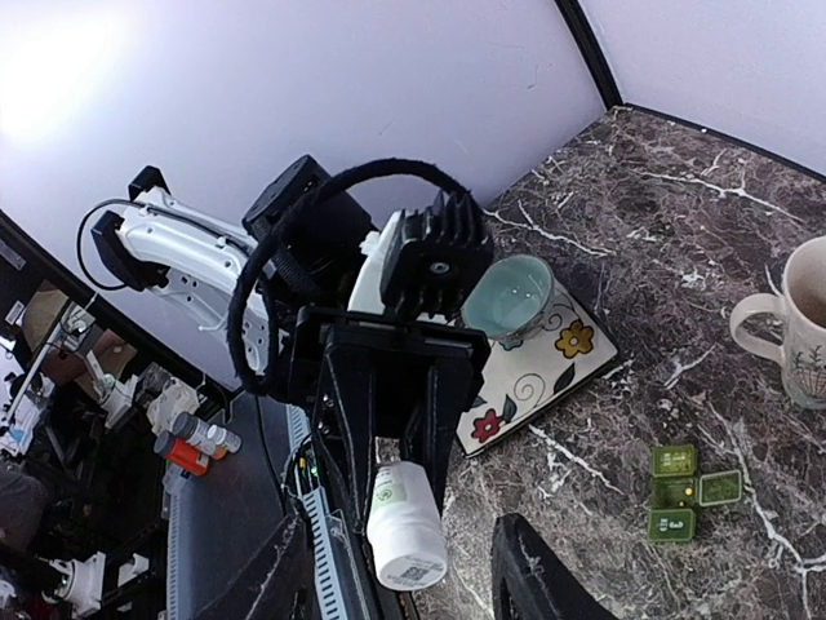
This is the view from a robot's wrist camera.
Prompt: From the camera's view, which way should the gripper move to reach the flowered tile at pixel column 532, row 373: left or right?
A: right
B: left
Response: A: right

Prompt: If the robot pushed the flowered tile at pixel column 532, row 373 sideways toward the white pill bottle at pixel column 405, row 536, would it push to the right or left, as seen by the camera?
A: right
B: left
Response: B: left

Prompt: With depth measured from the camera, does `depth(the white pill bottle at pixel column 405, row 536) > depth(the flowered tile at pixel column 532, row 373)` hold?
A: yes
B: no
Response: B: no

